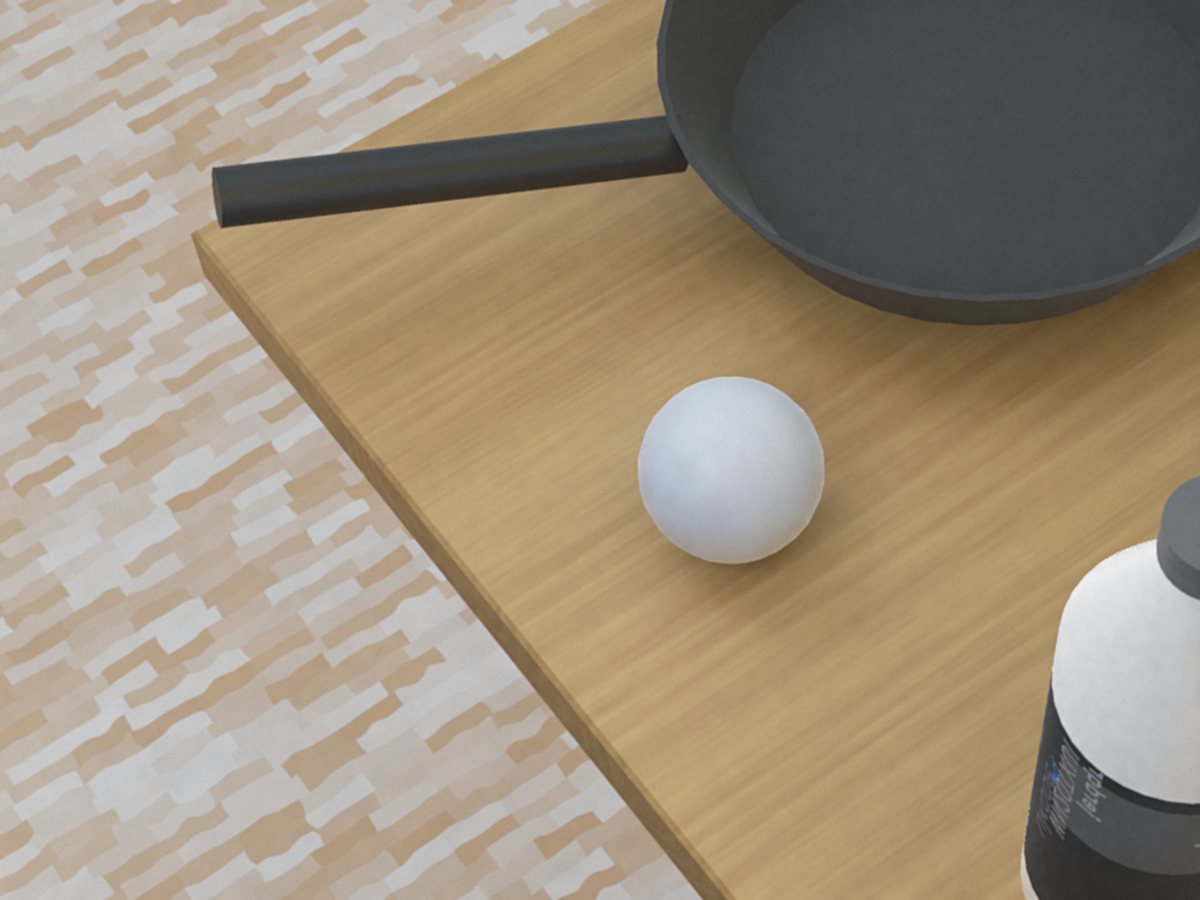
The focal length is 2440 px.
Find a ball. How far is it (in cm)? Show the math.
Location: (731, 470)
Opposite edges: (731, 377), (731, 563)
Apparent span = 563 - 377 = 186 px
Actual span ≈ 6.2 cm
Distance from the camera = focal length × actual span / apparent span = 2440 × 6.2 / 186 = 81.3 cm
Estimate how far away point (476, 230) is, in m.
0.931
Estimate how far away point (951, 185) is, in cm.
92.2
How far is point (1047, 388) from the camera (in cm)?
87.1
